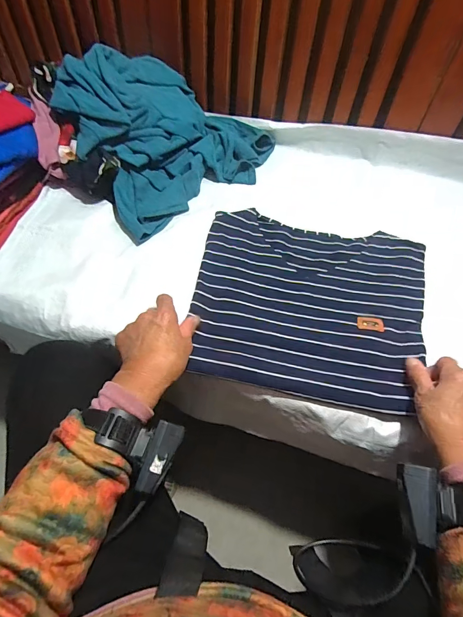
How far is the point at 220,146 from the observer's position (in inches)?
25.07

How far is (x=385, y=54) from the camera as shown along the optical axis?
54.4 cm

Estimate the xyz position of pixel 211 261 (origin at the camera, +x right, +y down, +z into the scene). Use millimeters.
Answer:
(-31, -71, 542)

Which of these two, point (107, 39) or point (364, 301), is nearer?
point (364, 301)

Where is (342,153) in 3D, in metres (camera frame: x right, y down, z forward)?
(0.213, -0.297, 0.681)

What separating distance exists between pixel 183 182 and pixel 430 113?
16.48 inches

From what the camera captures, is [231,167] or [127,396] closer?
[127,396]

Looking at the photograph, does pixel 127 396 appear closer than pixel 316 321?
Yes

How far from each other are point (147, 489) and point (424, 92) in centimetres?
67.7

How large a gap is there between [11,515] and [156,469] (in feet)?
0.393

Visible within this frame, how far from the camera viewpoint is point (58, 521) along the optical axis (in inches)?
11.30

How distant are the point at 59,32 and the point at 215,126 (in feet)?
1.126

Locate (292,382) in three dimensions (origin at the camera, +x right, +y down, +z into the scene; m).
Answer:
(0.081, 0.098, 0.476)

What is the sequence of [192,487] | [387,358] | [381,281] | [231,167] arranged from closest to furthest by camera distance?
1. [387,358]
2. [381,281]
3. [231,167]
4. [192,487]

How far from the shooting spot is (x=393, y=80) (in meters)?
0.564

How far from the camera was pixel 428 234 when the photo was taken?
66.6 cm

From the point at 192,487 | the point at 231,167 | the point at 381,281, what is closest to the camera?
the point at 381,281

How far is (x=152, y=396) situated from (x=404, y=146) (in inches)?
23.32

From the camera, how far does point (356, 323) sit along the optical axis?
19.38 inches

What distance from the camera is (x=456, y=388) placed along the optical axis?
38.5cm

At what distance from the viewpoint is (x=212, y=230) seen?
566mm

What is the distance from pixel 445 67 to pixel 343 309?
0.393 m

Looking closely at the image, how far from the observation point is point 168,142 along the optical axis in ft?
2.019
